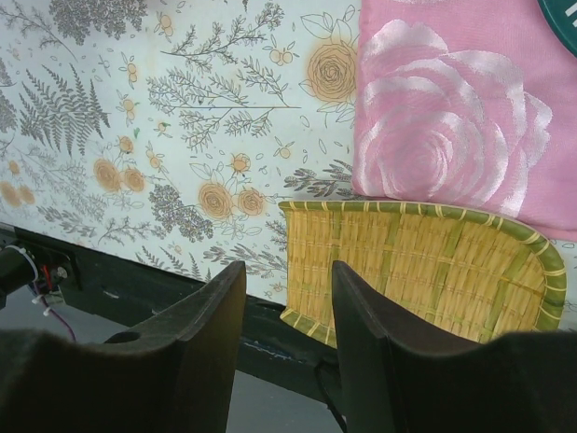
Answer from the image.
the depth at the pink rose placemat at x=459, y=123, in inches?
I'd estimate 9.5 in.
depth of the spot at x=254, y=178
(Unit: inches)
Somewhere near 13.4 in.
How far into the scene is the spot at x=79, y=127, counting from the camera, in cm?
Roughly 40.7 cm.
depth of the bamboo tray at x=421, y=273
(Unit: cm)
That's 30.4 cm.
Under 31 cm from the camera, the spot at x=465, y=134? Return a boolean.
True
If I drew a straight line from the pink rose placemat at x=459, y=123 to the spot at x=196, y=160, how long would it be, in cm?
Estimated: 23.6 cm.
